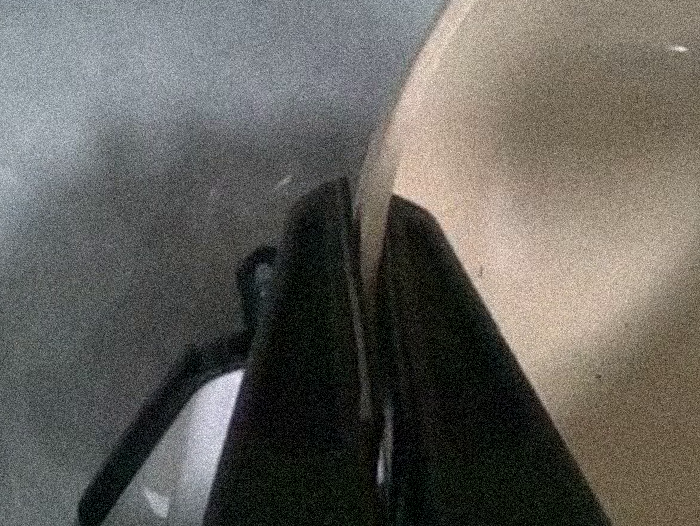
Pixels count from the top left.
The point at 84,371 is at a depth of 65.5 centimeters.
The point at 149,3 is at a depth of 61.3 centimeters.
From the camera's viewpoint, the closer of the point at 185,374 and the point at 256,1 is the point at 185,374.
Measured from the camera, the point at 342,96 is 65.6 centimeters away.
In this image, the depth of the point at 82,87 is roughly 61.4 centimeters.
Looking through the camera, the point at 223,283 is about 66.7 centimeters away.
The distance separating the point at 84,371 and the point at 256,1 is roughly 34.5 centimeters.
